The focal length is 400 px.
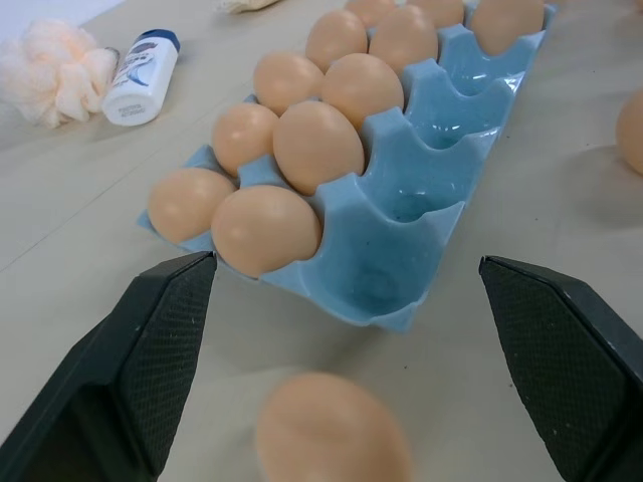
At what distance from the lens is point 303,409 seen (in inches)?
4.37

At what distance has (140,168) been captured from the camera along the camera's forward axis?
294mm

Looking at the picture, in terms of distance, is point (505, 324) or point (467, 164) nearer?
point (505, 324)

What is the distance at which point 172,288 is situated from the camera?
0.07 m

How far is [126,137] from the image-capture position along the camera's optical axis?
327mm

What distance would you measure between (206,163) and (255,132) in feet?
0.10

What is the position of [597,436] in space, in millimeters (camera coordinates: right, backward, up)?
(44, -62, -31)

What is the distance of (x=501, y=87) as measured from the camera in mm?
184

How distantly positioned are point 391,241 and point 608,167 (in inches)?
4.53

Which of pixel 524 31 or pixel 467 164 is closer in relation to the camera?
pixel 467 164

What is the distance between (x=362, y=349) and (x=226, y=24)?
413mm

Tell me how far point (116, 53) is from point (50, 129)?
0.315 ft

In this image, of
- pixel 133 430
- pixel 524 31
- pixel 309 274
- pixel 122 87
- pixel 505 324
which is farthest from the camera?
pixel 122 87

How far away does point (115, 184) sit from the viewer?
28.9 cm

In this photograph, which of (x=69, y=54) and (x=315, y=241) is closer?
(x=315, y=241)

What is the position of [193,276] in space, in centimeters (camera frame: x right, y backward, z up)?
(-2.8, -8.6, -0.7)

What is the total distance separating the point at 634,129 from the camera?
160 mm

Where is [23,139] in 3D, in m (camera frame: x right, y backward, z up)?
(-0.283, -0.373, 0.099)

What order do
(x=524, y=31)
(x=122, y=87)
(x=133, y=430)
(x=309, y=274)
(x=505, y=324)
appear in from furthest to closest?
(x=122, y=87)
(x=524, y=31)
(x=309, y=274)
(x=505, y=324)
(x=133, y=430)

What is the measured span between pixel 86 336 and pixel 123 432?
0.053 feet

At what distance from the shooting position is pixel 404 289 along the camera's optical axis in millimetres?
151

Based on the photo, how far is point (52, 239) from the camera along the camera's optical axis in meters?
0.26

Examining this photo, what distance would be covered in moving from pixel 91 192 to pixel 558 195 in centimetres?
29.8
